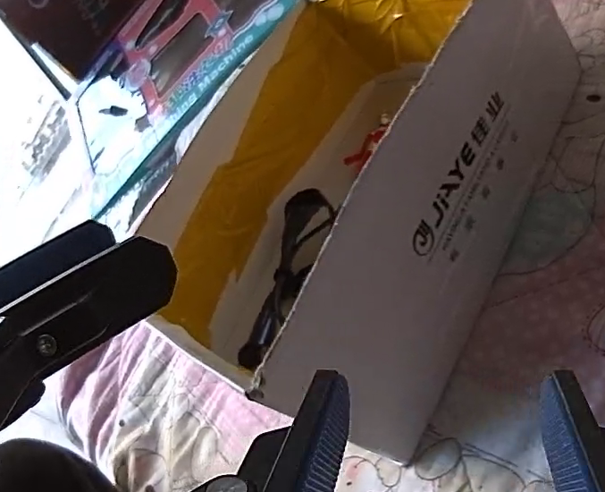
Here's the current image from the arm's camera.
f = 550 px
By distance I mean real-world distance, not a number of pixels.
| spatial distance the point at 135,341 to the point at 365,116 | 337 millimetres. |
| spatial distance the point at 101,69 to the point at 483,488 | 865 millimetres. |
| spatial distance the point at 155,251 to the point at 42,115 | 6111 millimetres. |
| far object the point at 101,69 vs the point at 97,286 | The point at 101,69. |
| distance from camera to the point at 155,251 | 137 millimetres. |
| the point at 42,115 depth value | 5381 millimetres. |
